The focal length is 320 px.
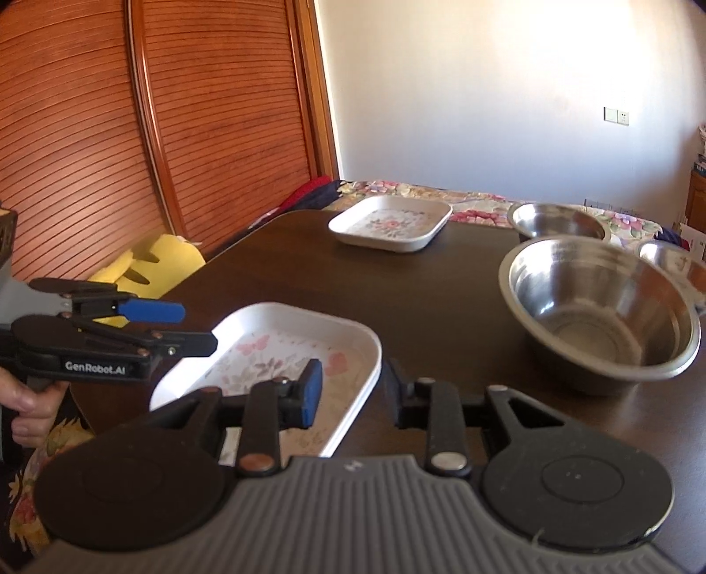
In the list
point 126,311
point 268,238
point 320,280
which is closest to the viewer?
point 126,311

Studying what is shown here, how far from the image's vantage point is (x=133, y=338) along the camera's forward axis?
14.3cm

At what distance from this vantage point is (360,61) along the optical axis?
1852 millimetres

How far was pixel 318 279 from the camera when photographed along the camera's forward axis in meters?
0.360

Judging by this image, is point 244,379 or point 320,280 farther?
point 320,280

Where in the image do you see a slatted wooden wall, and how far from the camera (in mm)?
[133, 133], 669 mm

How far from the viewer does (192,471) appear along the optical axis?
0.161 ft

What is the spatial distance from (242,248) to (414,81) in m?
1.910

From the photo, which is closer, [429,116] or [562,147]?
[562,147]

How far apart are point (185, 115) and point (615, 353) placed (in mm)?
1075

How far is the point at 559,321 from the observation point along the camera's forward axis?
0.246m

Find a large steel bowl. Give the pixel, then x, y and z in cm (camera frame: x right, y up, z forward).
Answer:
(600, 309), at (22.2, -1.9, 23.3)

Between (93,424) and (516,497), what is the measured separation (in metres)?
0.320

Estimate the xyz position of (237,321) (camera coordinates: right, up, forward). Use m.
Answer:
(-0.103, -0.028, 0.273)

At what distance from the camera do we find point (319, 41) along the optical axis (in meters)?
1.854

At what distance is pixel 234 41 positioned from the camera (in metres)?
0.813

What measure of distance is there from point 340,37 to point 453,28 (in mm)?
802

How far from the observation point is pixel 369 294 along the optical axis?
325 millimetres

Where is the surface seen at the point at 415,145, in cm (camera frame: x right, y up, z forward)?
(40.9, 96.3, 202.7)
